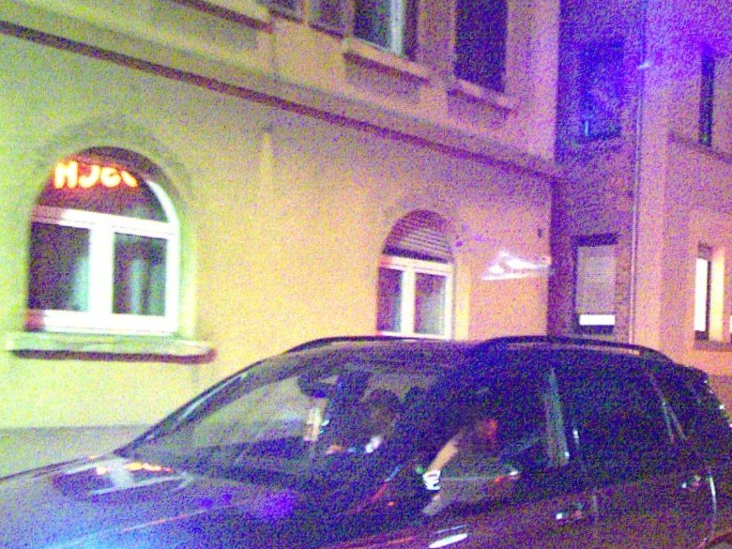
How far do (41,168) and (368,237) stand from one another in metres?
3.74

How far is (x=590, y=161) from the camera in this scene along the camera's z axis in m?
15.8

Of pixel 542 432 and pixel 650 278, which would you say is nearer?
pixel 542 432

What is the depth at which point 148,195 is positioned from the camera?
8.83 metres

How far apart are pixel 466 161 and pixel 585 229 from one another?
506 centimetres

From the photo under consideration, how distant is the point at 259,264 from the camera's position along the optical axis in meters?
9.08

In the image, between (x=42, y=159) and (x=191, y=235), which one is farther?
(x=191, y=235)

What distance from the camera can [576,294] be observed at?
1593cm

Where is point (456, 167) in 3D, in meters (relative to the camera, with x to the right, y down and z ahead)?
(1.07, -1.20, 11.20)

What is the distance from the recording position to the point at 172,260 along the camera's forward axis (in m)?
8.69

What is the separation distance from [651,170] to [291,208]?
7.71m

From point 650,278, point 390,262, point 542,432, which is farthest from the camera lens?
point 650,278

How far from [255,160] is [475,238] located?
339 centimetres

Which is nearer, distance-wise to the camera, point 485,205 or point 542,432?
point 542,432

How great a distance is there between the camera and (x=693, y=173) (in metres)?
15.3

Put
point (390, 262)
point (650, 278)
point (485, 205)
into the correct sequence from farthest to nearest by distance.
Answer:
point (650, 278)
point (485, 205)
point (390, 262)

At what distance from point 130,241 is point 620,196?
9159 mm

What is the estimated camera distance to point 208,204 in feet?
28.4

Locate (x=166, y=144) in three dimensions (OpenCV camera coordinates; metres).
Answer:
(-1.78, -1.10, 8.37)

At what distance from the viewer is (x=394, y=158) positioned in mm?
10453

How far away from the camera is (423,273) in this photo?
11.6m

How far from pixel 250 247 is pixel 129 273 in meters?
1.16

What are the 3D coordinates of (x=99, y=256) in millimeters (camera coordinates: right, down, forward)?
(-2327, -148, 8140)
